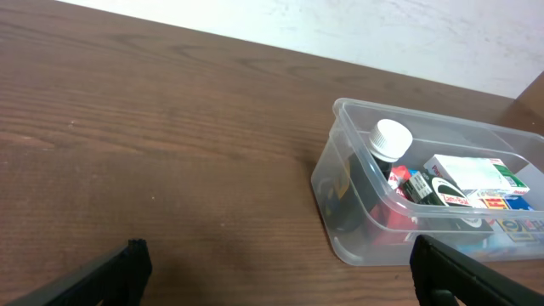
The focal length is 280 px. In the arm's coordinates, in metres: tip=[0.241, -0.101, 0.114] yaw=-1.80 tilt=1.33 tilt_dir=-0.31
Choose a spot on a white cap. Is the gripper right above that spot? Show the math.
White cap: at (389, 133)
Where the gripper would land: below the image
Error right in the image ≈ 0.095 m
Error up in the image ≈ 0.119 m
Image right, in the arm's axes = (cos(yaw), sin(yaw)) = (cos(-1.80), sin(-1.80)) = (-0.227, -0.974)
Image up, in the arm's axes = (-sin(yaw), cos(yaw)) = (0.974, -0.227)
Move = error right × image right + error up × image up = 0.095 × (-0.227, -0.974) + 0.119 × (0.974, -0.227) = (0.094, -0.120) m
New position = tip + move = (0.241, -0.101) + (0.094, -0.120) = (0.335, -0.221) m
Length of the move = √(0.094² + (-0.120)²) = 0.152 m
Lined up (within 0.02 m)? 0.152 ≥ 0.02, so no
